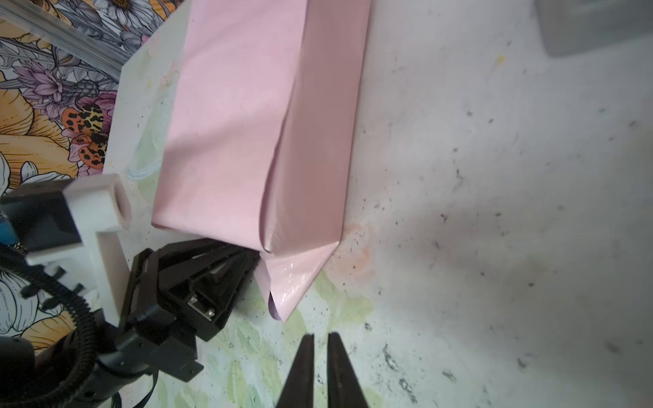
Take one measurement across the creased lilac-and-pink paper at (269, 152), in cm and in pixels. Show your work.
True size ≈ 14.7 cm
Opposite edges: (167, 140), (349, 162)
Apparent size = √((349 - 167)² + (162 - 140)²) = 183 px
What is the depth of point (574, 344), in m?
0.106
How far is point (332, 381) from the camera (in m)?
0.068
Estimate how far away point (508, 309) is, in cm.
12.0
